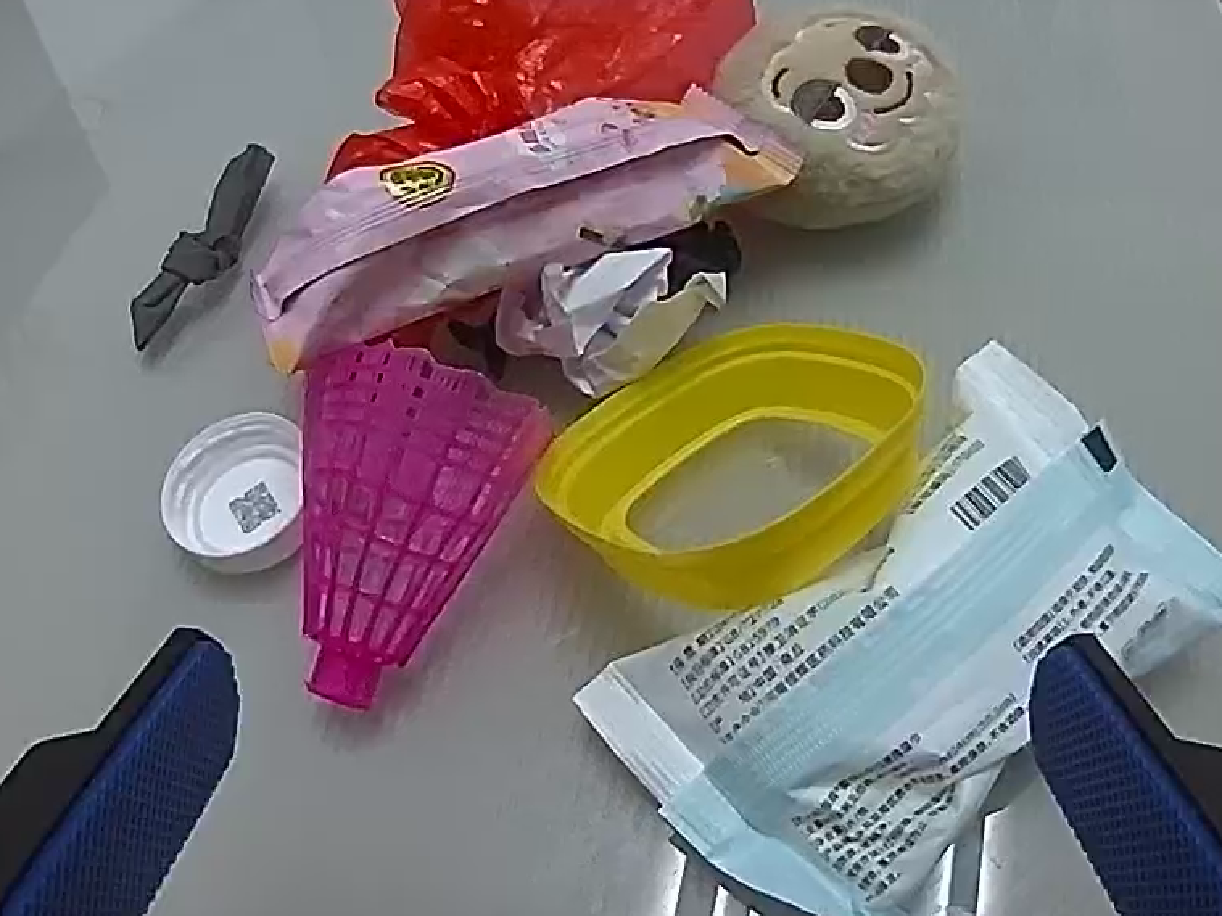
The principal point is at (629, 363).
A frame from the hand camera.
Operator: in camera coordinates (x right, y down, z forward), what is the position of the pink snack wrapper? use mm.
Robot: (-46, -25, 194)
